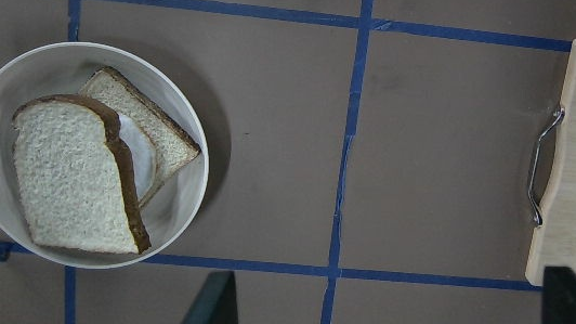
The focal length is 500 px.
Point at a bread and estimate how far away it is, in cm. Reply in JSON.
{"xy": [73, 160], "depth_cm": 40.1}
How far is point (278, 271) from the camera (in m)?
0.481
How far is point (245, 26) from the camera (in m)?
0.433
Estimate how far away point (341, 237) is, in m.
0.477
